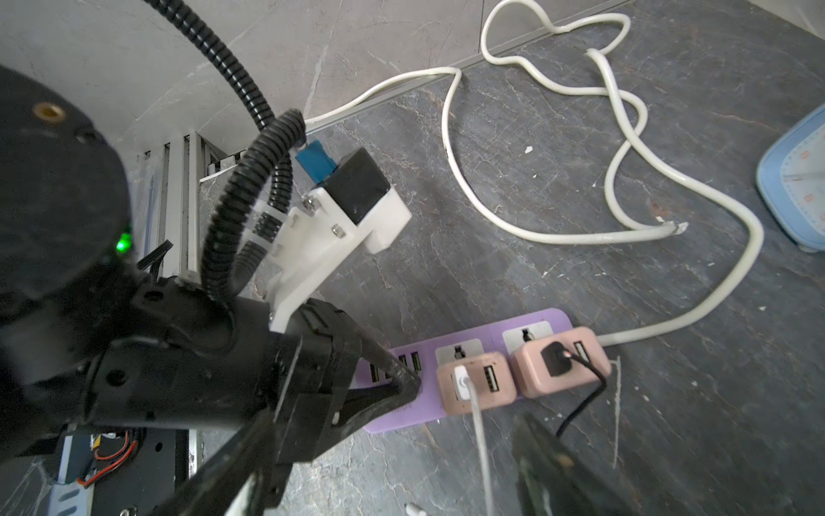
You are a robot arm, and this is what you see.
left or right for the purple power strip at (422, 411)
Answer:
right
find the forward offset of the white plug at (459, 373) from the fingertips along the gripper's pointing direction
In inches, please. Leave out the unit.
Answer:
1.9
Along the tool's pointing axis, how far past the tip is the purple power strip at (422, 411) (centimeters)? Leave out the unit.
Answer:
6.9
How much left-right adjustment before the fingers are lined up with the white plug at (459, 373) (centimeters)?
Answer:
right by 3.2
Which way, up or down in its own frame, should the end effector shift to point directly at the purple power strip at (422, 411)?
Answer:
down
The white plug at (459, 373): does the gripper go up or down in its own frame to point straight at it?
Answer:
down
